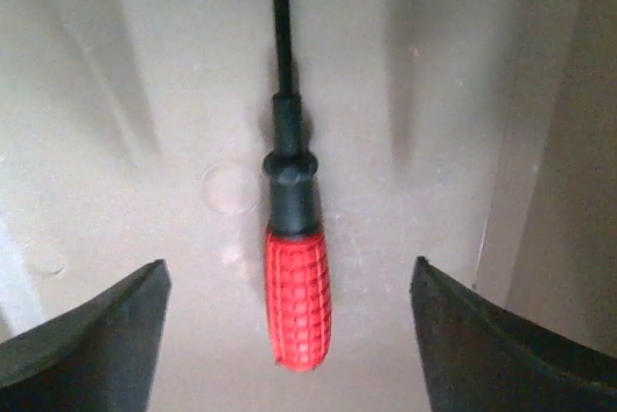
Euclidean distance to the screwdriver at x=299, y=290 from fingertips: 1.6 cm.
